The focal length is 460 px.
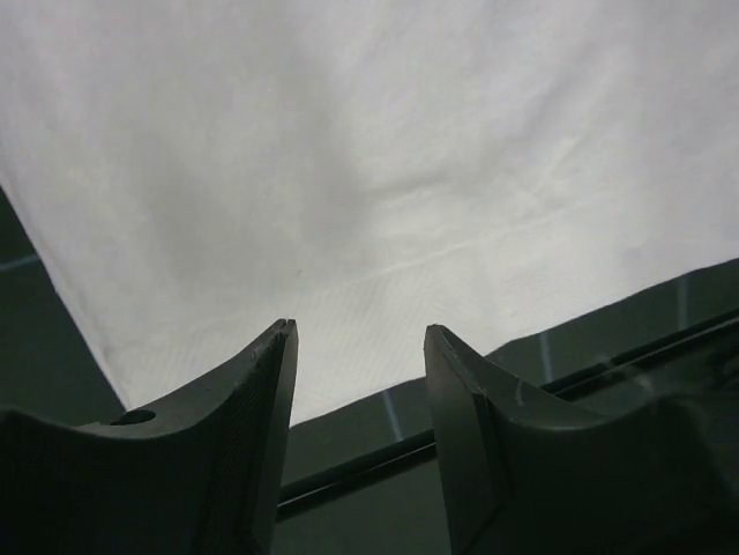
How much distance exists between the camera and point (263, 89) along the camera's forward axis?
22.0 centimetres

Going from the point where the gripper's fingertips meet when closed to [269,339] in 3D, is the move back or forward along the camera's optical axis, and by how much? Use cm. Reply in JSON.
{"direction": "back", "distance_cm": 2.2}

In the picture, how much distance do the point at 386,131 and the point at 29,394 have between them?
0.769 feet

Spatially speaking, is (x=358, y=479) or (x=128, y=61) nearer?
(x=128, y=61)

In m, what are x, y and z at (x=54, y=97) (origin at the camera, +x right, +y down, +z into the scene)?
(-0.142, -0.082, 0.202)

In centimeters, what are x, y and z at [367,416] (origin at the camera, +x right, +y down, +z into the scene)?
(-0.2, 8.7, 28.9)

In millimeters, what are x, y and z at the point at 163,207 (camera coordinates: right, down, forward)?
(-104, -36, 225)

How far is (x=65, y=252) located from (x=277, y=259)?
103 mm

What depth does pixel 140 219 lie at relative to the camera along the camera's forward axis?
224 mm

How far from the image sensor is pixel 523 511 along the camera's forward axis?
6.4 centimetres

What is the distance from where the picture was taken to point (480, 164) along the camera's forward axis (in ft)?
0.842

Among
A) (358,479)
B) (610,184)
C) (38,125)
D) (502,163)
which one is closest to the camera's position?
(38,125)

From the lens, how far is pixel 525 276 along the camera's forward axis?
11.24 inches

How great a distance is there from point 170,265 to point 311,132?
10.0 centimetres

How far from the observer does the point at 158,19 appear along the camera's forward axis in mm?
201

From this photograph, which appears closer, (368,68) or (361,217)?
(368,68)

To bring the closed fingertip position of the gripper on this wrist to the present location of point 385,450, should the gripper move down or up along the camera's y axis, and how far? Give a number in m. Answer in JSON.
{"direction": "down", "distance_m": 0.095}

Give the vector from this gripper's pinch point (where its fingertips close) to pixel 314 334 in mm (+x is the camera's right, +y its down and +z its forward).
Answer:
(-29, 14, 115)

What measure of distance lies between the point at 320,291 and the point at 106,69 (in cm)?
14.7

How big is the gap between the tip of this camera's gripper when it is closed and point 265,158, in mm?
124

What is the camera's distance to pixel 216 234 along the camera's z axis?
0.235 m

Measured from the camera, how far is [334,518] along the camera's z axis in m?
0.304

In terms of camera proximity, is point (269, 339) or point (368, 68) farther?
point (368, 68)

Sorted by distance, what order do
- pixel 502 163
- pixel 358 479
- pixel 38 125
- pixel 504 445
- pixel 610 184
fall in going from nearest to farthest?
pixel 504 445, pixel 38 125, pixel 502 163, pixel 610 184, pixel 358 479

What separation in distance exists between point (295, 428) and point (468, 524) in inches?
8.01

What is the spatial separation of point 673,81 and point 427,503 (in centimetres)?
31.5

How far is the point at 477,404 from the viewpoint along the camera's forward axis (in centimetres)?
8.4
